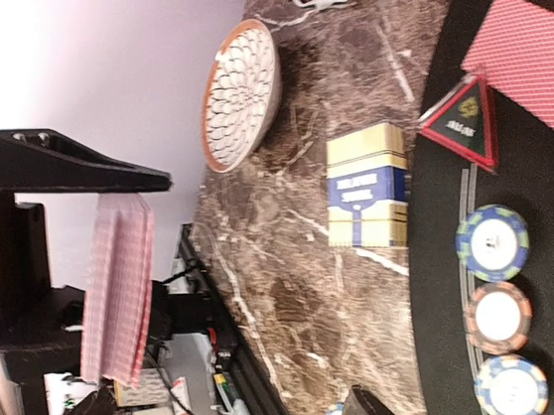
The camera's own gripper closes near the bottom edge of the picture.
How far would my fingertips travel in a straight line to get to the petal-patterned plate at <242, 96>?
423 millimeters.
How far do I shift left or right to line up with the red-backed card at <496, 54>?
Right: 164 millimeters.
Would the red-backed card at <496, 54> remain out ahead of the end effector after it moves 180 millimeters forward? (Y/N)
N.
